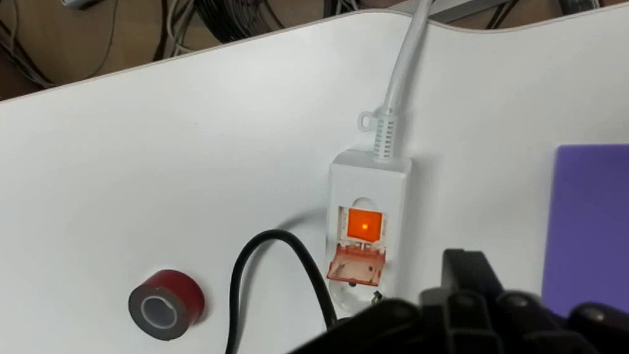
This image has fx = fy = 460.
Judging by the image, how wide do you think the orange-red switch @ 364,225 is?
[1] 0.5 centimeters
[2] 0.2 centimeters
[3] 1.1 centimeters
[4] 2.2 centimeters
4
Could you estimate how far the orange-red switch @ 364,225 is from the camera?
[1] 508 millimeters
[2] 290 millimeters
2
